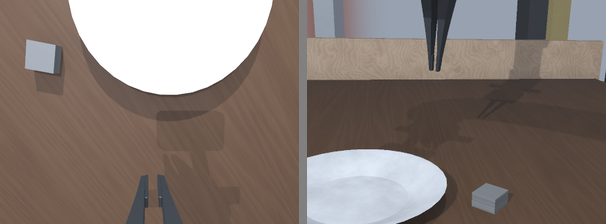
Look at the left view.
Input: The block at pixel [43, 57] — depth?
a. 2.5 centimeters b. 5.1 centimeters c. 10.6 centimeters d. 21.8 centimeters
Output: d
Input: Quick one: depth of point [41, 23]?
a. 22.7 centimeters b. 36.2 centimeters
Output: a
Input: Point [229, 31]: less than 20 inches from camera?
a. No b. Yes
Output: b
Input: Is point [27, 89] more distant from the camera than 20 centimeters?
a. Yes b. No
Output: a
